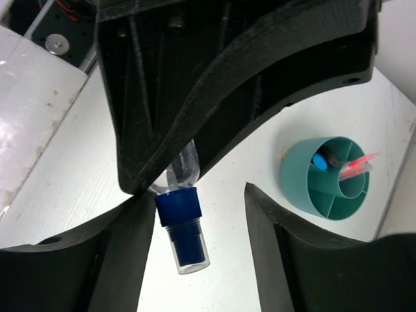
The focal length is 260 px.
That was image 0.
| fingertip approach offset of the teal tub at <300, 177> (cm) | 17.1 |
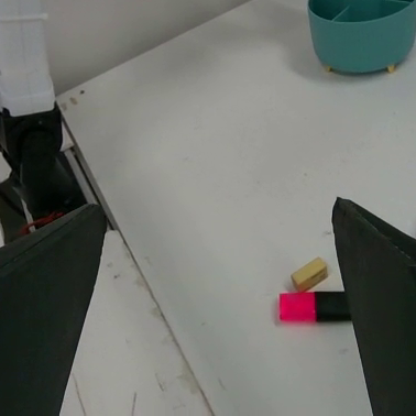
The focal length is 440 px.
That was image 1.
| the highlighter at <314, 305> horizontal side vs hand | right |
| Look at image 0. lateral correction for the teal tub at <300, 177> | right |
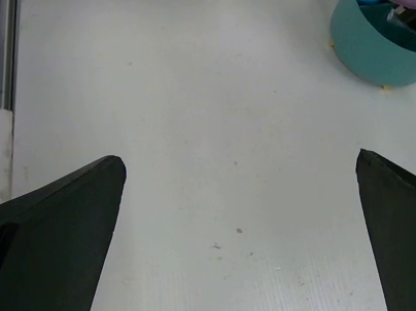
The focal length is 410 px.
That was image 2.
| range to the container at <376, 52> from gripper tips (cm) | 34.1 |
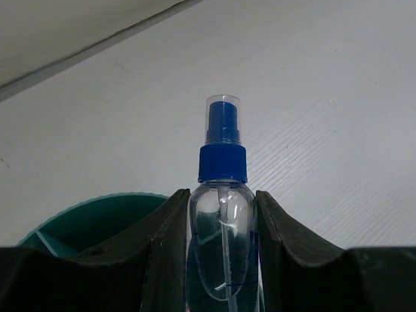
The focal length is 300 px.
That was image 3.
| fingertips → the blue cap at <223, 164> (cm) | 2.6 |
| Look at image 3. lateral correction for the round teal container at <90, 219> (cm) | left: 8.1 |
